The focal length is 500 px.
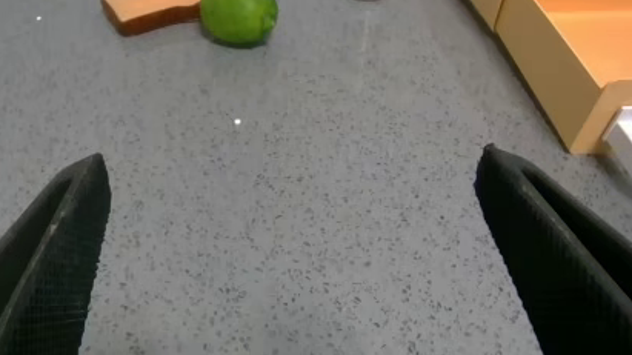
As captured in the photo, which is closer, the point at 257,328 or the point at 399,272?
the point at 257,328

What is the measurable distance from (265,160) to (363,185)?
0.077m

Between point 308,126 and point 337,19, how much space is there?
190 mm

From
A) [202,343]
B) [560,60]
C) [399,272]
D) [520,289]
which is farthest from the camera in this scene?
[560,60]

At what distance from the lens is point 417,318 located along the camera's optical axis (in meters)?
0.294

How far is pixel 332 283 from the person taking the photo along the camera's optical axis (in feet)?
1.007

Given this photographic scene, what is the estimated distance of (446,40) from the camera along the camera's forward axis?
0.524 m

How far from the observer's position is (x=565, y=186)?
380 millimetres

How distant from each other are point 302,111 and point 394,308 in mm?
196

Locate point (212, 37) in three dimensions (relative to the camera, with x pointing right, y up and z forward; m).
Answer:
(-0.109, 0.146, 0.513)

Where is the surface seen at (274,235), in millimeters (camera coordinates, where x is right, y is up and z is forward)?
(-29, -39, 331)

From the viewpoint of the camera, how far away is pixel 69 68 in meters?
0.465

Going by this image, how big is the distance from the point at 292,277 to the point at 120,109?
22.8cm

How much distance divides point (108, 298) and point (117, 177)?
0.108 m

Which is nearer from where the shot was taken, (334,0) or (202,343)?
(202,343)

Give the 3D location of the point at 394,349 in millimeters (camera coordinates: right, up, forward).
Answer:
(42, -95, 279)

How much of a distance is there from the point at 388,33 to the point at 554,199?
17.85 inches

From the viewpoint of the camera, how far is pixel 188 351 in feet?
0.880

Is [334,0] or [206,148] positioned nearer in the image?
[206,148]

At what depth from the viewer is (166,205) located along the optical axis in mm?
345

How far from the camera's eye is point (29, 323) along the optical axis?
7.2 cm

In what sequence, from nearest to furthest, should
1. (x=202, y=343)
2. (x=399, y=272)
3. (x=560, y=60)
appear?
(x=202, y=343), (x=399, y=272), (x=560, y=60)

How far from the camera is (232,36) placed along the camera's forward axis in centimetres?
48.9
